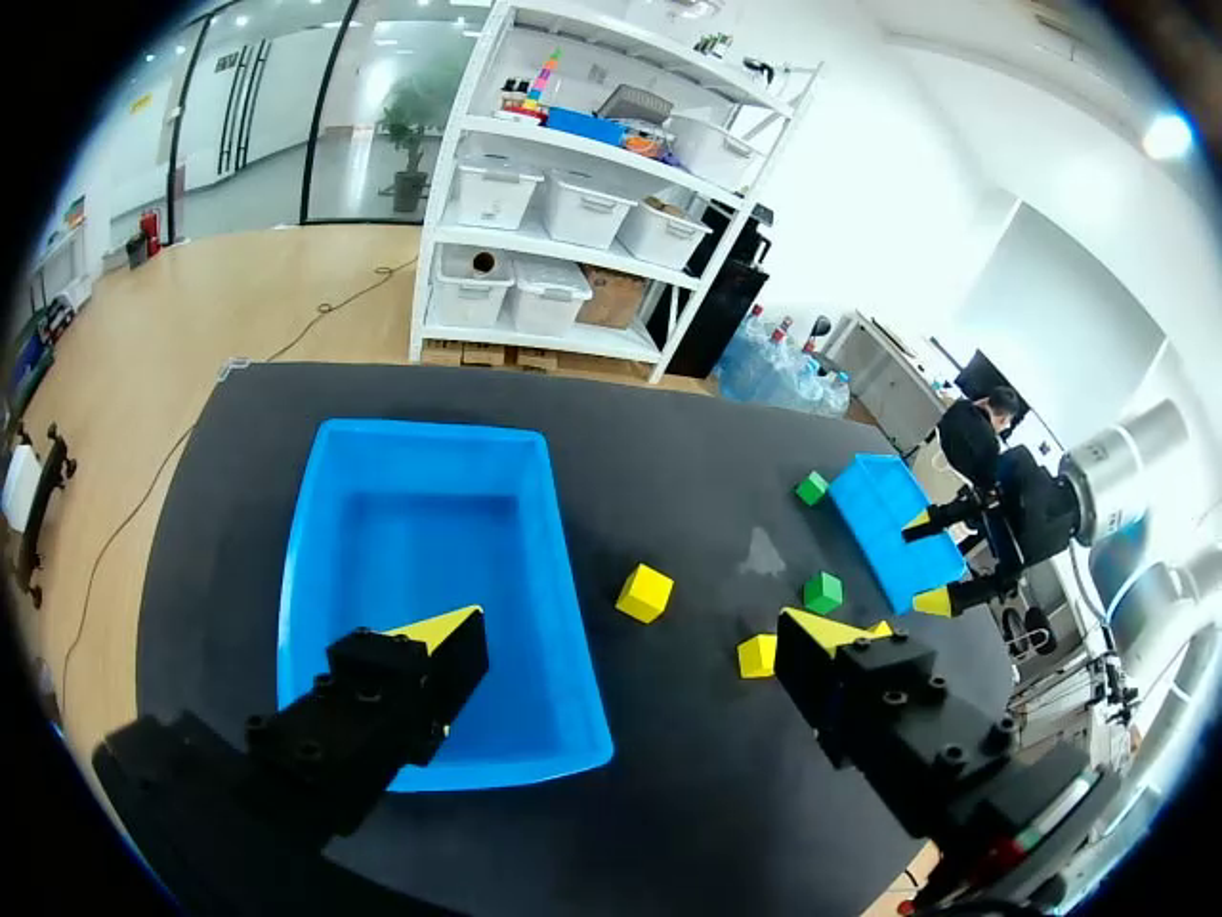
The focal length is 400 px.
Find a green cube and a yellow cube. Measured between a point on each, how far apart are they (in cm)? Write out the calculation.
Green cube: pixel (821, 593), depth ≈ 36.2 cm
Yellow cube: pixel (642, 600), depth ≈ 28.4 cm
Gap across the image ≈ 18.9 cm
Depth gap = 36.2 - 28.4 = 7.8 cm
Straight-line distance = √(gap across the image² + depth gap²) = √(18.9² + 7.8²) = 20.4 cm
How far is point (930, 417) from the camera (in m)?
2.370
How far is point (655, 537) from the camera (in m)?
0.364
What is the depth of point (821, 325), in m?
2.032
